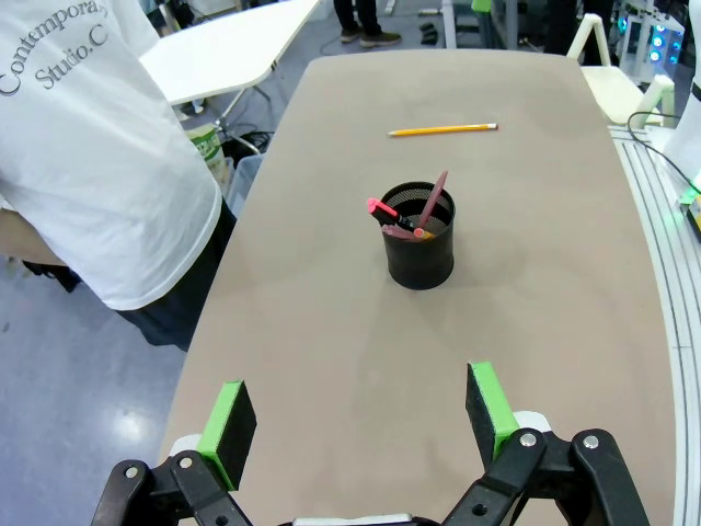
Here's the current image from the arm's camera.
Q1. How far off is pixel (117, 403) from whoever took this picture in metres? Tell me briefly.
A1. Roughly 1.54 meters from the viewpoint.

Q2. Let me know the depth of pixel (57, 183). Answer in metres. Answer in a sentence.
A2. Pixel (57, 183) sits about 0.41 meters away.

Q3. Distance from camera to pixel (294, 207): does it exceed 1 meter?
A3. no

